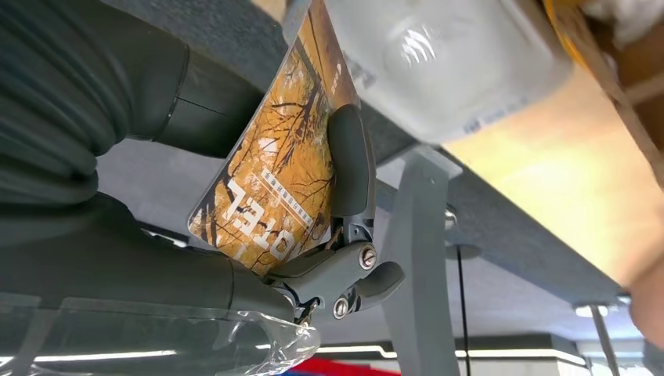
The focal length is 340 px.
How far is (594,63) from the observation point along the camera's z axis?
10.7cm

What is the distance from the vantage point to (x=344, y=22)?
0.151 m

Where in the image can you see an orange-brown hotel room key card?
(275, 180)

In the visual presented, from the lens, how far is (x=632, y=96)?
0.105 meters
